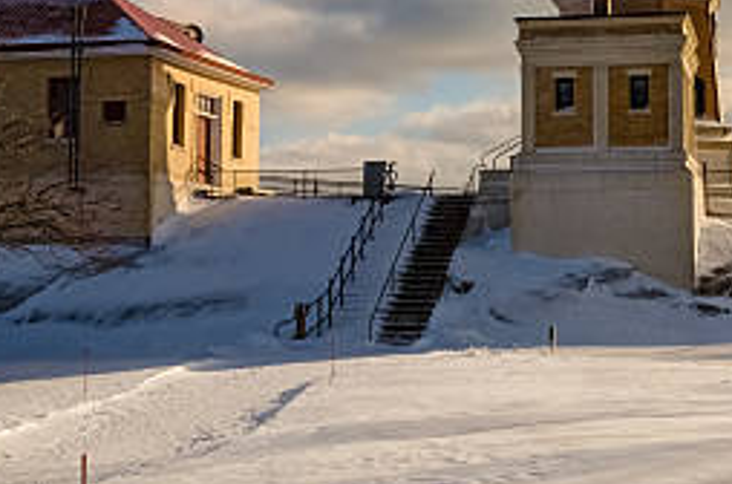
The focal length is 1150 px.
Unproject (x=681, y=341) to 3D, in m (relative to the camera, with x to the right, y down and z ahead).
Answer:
(7.34, 2.34, 26.52)

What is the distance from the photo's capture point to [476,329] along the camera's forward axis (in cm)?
2724

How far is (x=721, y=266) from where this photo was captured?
3057 cm

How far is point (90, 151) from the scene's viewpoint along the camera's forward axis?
111ft

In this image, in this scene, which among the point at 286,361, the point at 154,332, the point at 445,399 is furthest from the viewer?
the point at 154,332

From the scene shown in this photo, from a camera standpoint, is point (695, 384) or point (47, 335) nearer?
point (695, 384)

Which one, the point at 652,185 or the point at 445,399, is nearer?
the point at 445,399

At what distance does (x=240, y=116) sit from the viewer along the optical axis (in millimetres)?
39290

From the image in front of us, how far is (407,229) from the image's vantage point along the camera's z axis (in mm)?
32220

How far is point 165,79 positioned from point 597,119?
41.0ft

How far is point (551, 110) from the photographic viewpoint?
31.5 m

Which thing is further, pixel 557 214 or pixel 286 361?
pixel 557 214

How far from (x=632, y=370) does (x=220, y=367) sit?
7.98m

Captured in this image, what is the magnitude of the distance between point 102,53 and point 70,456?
850 inches

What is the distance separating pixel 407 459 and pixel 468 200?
72.5 feet

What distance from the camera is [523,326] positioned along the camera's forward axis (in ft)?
90.9

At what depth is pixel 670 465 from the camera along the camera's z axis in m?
10.8

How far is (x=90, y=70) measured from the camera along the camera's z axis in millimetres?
33867

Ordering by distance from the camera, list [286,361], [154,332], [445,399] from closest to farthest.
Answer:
[445,399], [286,361], [154,332]

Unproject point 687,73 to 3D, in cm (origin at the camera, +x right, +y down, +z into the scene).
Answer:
(899, -469, 3127)

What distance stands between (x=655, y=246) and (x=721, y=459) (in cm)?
1999

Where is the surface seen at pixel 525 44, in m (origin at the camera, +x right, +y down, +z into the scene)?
(4.44, -5.48, 31.51)

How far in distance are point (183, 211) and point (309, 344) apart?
31.9 ft
